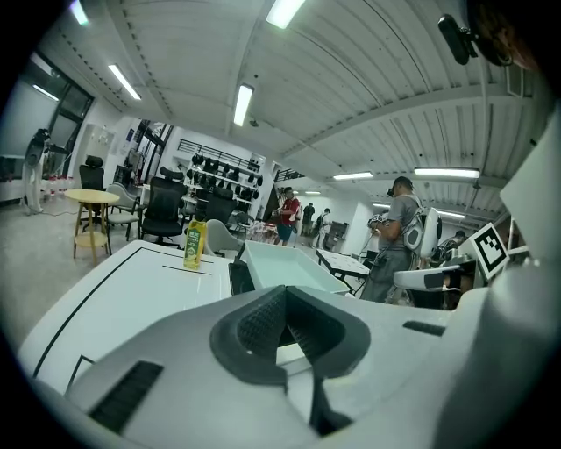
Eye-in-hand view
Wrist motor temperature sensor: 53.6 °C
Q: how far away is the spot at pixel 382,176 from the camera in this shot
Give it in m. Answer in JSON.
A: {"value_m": 2.86}
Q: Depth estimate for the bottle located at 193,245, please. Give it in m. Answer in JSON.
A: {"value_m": 0.30}
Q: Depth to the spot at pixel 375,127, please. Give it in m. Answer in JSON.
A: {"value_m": 1.59}
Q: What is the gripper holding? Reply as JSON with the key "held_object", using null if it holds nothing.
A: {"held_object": null}
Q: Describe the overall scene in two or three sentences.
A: This is a wide fisheye view of a bright indoor workspace with a ribbed white ceiling and long strip lights. White tables fill the foreground, with office chairs and a round table off to the left. Several people are standing around further back in the room.
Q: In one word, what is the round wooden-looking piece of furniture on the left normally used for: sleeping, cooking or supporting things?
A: Supporting
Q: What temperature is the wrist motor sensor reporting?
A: The wrist motor sensor reports 53.6 °C.
